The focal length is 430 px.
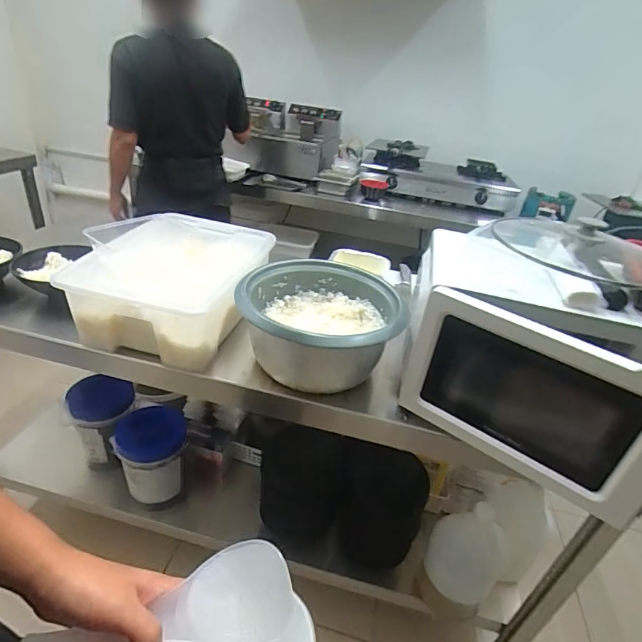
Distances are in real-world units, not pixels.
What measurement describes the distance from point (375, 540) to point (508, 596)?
35.6 centimetres

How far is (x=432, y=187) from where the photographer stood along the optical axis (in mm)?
1778

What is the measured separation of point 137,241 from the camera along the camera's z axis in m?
0.87

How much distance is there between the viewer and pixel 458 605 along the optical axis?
3.052 feet

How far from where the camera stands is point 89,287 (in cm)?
69.8

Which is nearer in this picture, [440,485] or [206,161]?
[440,485]

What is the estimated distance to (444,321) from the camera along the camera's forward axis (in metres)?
0.61

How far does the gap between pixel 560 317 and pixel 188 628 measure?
0.56 m

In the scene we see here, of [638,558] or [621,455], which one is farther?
[638,558]

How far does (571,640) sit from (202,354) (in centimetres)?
122.2

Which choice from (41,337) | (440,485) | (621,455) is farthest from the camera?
(440,485)

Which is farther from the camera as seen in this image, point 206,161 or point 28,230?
point 28,230

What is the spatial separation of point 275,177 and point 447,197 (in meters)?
0.72

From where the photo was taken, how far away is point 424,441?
0.71 meters

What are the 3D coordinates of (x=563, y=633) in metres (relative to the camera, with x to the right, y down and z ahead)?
(0.645, 0.830, 1.143)

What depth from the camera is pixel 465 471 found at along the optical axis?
110.8 centimetres

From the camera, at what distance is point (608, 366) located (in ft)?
1.66

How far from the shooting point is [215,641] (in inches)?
12.48

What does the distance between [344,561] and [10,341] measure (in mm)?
861

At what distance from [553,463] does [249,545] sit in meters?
0.49

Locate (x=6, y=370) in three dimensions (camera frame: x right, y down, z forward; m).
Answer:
(-1.271, 0.199, 1.742)

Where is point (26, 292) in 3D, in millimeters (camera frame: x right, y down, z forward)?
(-625, -59, 914)

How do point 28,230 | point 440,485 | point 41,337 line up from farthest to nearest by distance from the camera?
point 28,230 → point 440,485 → point 41,337
